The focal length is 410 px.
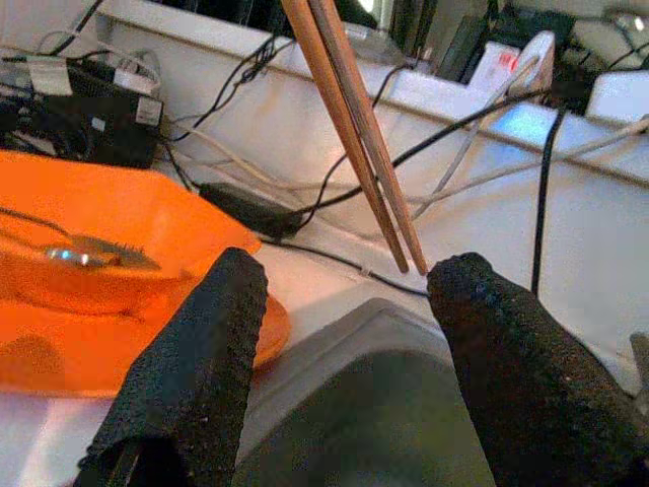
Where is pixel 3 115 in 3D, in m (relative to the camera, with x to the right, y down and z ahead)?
(-0.336, -0.129, 0.427)

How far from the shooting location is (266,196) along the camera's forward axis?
565mm

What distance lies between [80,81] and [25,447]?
52.8 cm

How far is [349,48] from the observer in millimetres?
116

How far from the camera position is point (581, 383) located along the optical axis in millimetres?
61

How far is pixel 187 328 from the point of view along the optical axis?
2.73 inches

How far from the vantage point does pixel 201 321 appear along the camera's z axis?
2.78 inches

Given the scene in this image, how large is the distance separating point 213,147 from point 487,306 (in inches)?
23.10

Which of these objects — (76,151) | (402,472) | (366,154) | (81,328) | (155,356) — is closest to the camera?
(155,356)

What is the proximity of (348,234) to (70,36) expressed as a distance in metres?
0.573

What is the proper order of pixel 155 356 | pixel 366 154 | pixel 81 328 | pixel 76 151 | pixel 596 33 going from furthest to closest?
pixel 76 151, pixel 596 33, pixel 81 328, pixel 366 154, pixel 155 356

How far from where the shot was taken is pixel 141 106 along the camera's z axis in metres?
0.579

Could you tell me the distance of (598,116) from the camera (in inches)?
14.48

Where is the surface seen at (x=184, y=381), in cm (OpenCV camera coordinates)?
(-2.1, 2.1, 6.0)

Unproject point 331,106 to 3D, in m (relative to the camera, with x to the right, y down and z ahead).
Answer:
(0.003, -0.041, 0.125)

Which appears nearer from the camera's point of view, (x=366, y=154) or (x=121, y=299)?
(x=366, y=154)

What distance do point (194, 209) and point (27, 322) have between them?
0.147 meters

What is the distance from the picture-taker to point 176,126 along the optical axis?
0.635 meters

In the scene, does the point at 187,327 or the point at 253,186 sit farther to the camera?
the point at 253,186

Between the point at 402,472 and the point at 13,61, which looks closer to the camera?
the point at 402,472

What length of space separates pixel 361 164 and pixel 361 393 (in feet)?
0.799

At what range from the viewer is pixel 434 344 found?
1.282 feet

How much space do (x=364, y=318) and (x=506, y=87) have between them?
0.866ft
